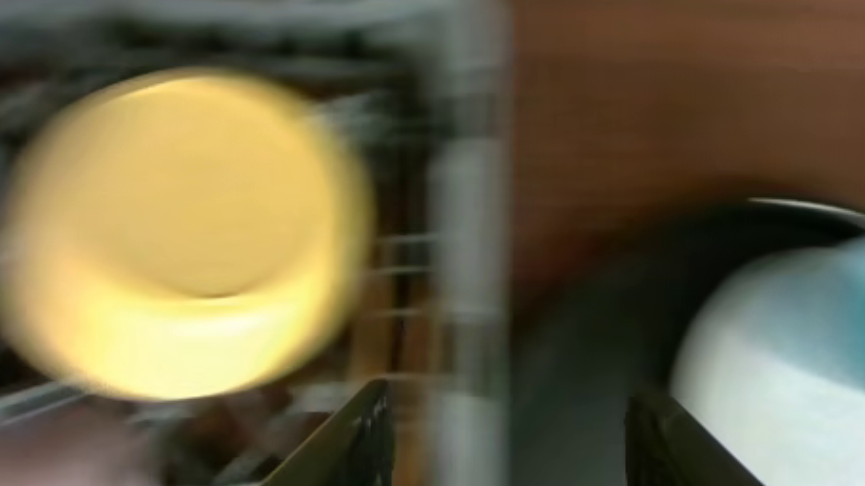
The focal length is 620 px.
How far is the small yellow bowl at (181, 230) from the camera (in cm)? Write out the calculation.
Physical size ≈ 11.1 cm
Opposite edges: (164, 399), (205, 71)
Apparent size = √((205 − 164)² + (399 − 71)²) = 331 px
Distance from the camera = focal length × physical size / apparent size = 620 × 11.1 / 331 = 20.8 cm
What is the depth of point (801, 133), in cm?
38.7
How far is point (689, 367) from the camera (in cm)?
34.4
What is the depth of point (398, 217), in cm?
31.6
